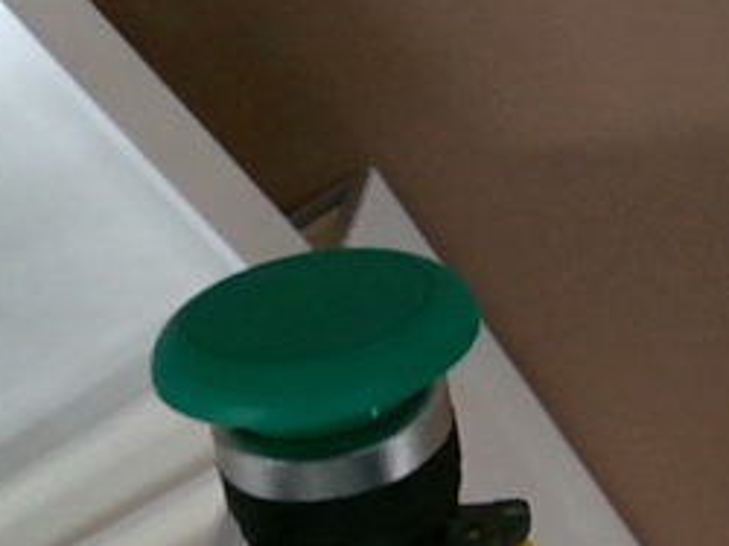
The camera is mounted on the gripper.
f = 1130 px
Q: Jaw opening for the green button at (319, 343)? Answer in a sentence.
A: I'd estimate 36 mm.
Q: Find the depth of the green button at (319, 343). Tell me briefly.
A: 125 mm, roughly.
